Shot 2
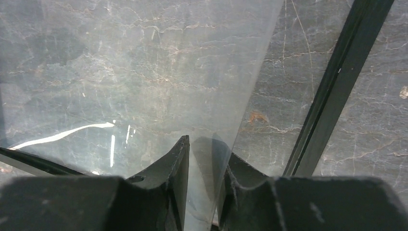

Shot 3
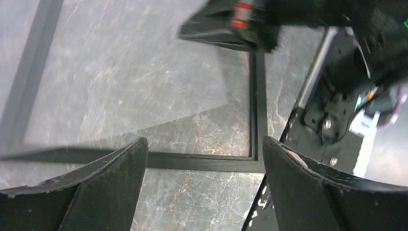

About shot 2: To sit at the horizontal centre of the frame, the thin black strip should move left.
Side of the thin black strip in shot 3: left.
